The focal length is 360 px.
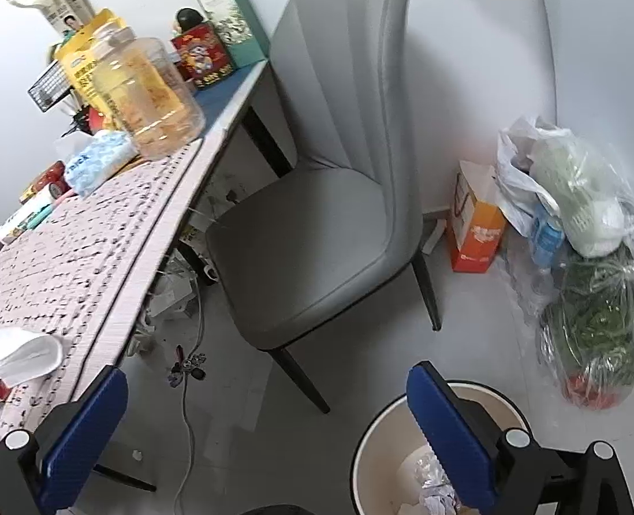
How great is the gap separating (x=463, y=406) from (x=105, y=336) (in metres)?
0.265

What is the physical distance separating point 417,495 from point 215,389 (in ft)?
2.488

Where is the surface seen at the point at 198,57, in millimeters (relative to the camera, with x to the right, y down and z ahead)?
(-248, -450, 669)

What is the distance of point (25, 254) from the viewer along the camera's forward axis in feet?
1.557

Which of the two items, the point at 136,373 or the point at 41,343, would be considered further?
the point at 136,373

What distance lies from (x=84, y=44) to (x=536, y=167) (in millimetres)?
1000

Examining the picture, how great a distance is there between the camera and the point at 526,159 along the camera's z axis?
738mm

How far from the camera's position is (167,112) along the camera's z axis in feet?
1.462

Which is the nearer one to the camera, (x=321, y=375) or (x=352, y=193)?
(x=352, y=193)

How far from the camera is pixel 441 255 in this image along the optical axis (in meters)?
1.107

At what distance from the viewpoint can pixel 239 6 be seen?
0.645m

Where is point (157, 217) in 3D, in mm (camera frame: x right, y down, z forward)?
(-170, -44, 352)

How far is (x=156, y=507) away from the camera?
0.797 metres

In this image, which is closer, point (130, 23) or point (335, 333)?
point (130, 23)

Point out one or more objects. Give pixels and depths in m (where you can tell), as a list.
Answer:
- bin (366, 446): 0.424 m
- cable (191, 440)
- grey chair (323, 227): 0.715 m
- orange box (476, 227): 0.885 m
- tissue (17, 350): 0.204 m

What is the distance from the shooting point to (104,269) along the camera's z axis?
317 mm

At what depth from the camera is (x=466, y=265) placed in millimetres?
998

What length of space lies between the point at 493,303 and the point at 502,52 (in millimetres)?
686
